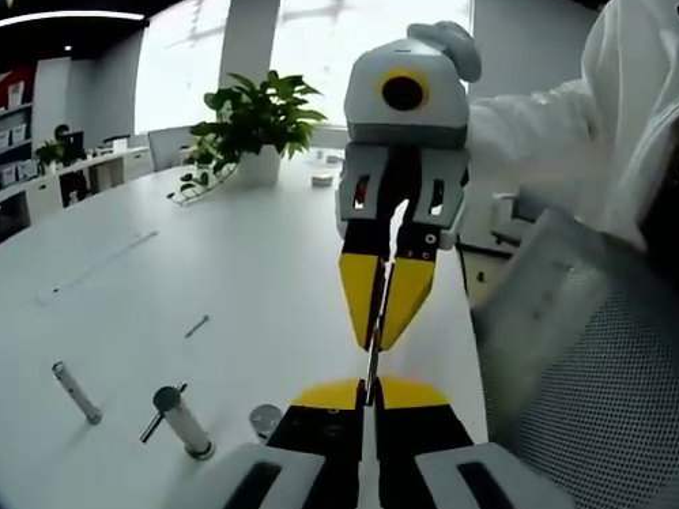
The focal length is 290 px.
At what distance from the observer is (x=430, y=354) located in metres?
0.269

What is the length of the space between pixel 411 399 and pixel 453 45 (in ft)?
0.605

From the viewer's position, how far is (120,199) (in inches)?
28.15

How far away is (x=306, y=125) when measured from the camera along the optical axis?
886 millimetres

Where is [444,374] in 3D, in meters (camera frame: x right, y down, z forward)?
(0.097, 0.115, 0.243)

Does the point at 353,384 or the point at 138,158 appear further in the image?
the point at 138,158

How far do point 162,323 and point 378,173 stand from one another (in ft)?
0.931

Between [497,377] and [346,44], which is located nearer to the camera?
[497,377]

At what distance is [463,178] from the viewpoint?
0.160m

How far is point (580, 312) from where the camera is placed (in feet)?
0.649

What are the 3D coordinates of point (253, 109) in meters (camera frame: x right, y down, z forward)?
(-0.259, -0.421, 0.741)

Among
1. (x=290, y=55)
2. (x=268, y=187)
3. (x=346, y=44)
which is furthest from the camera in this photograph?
(x=290, y=55)

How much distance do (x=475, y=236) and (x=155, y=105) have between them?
417.8 centimetres

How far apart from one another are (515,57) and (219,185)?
243.8 cm

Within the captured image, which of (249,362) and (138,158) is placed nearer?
(249,362)

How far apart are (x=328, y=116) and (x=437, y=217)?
255.6cm

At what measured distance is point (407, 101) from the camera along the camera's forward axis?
5.49 inches

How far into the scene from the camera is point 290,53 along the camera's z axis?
221.0 centimetres

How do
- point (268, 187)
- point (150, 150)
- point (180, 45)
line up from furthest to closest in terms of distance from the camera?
point (180, 45), point (150, 150), point (268, 187)

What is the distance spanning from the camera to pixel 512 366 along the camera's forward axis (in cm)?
25.4

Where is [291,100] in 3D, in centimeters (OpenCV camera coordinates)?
(-15.2, -46.4, 77.1)

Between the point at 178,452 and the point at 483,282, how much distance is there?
80.05 inches

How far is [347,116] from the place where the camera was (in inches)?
6.46
